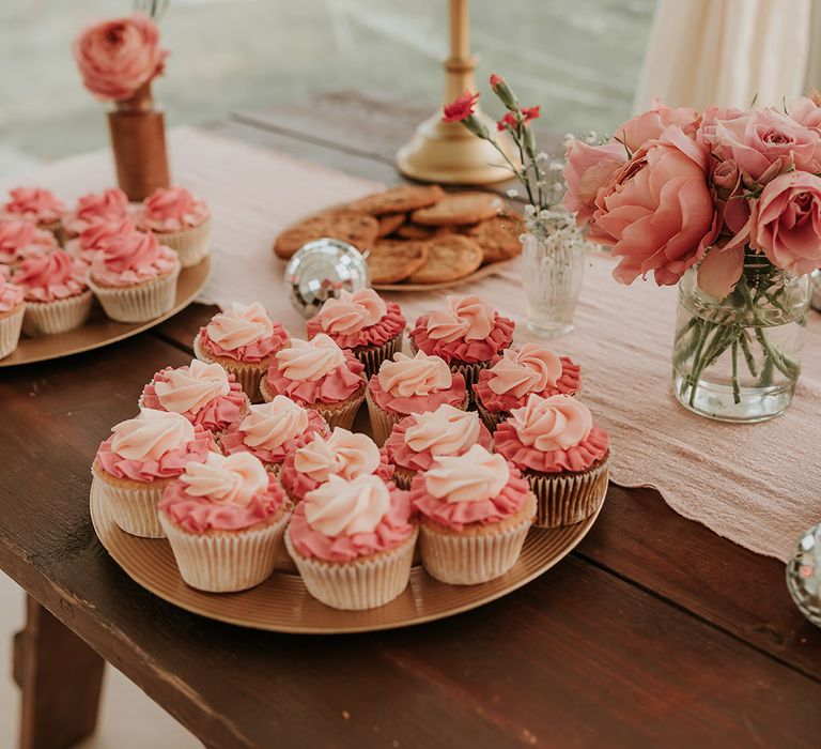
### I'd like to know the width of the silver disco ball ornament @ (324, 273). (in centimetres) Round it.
6cm wide.

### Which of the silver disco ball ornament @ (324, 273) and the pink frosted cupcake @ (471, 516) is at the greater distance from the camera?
The silver disco ball ornament is more distant.

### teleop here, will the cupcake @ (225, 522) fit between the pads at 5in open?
Yes.

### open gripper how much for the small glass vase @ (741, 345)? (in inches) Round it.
Looks like 3in.

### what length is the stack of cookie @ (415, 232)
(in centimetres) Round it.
It measures roughly 20cm.

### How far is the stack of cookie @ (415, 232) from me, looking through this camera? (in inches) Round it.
Approximately 51in.

